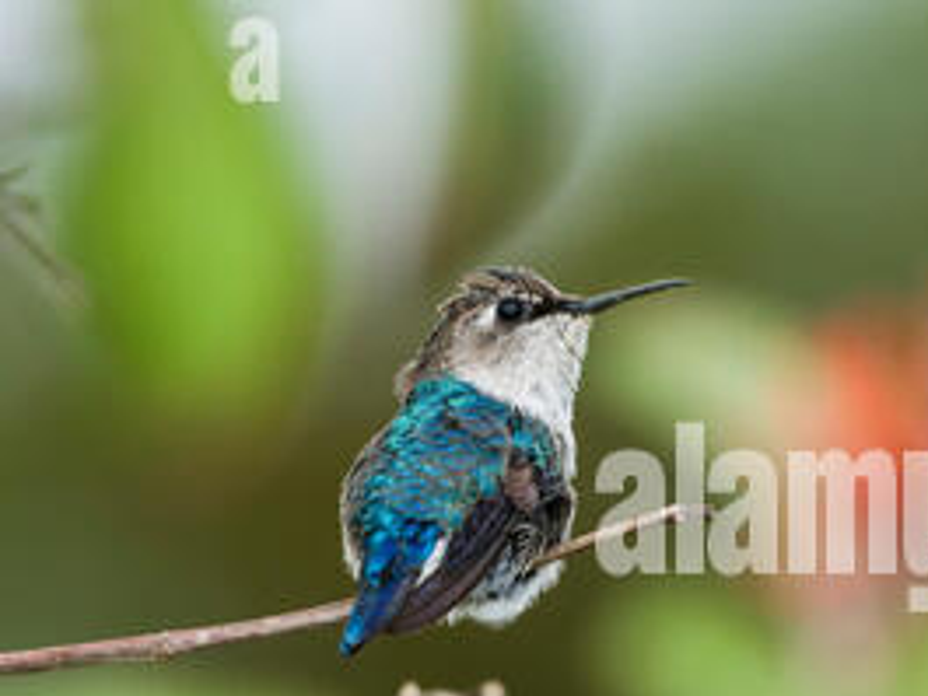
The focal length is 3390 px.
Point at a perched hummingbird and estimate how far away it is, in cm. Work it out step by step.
Position in the image: (471, 459)
Edges: (348, 655), (548, 285)
Size in pixels = √((548 − 348)² + (655 − 285)²) = 421 px
Real size ≈ 4.6 cm
Depth = focal length × real size ÷ size in pixels = 3390 × 4.6 ÷ 421 = 37.0 cm
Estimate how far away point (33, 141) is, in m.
0.330
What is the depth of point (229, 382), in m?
0.317
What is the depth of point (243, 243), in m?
0.315
